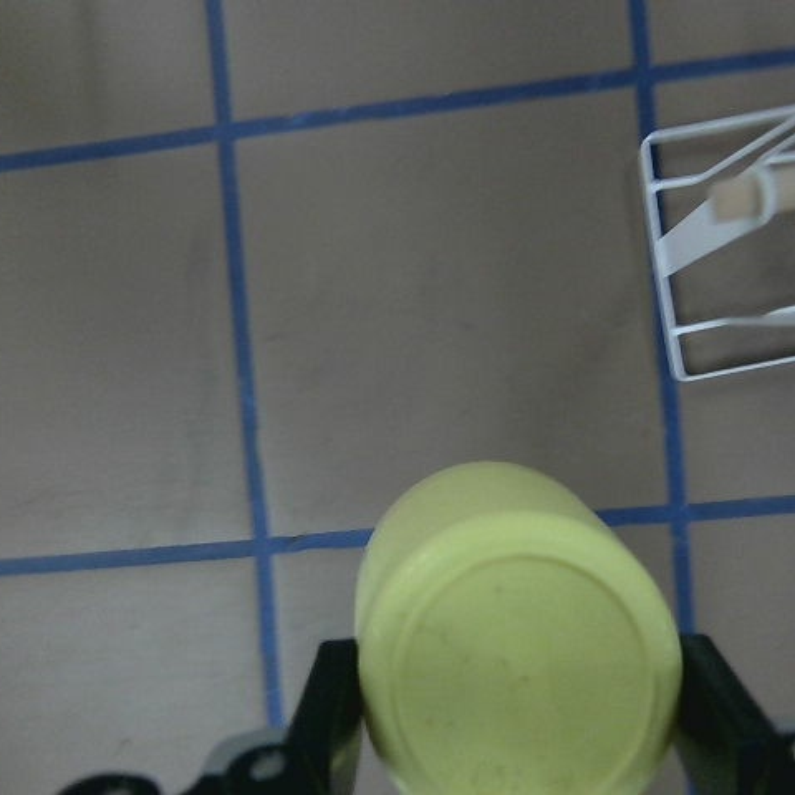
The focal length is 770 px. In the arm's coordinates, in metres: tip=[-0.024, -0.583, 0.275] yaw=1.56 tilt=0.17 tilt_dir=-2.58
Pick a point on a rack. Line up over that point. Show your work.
Rack: at (751, 217)
Going straight down, the gripper lands at: (512, 674)
Gap right in the picture ≈ 0.079 m
Gap up in the picture ≈ 0.118 m
Picture right, in the arm's axes = (cos(yaw), sin(yaw)) = (cos(1.56), sin(1.56)) = (0.011, 1.000)
Picture up, in the arm's axes = (-sin(yaw), cos(yaw)) = (-1.000, 0.011)
Move = gap right × picture right + gap up × picture up = 0.079 × (0.011, 1.000) + 0.118 × (-1.000, 0.011) = (-0.117, 0.080) m
New position = tip + move = (-0.024, -0.583) + (-0.117, 0.080) = (-0.141, -0.503) m
Length of the move = √((-0.117)² + 0.080²) = 0.142 m
Already lined up (within 0.02 m)? 0.142 ≥ 0.02, so no
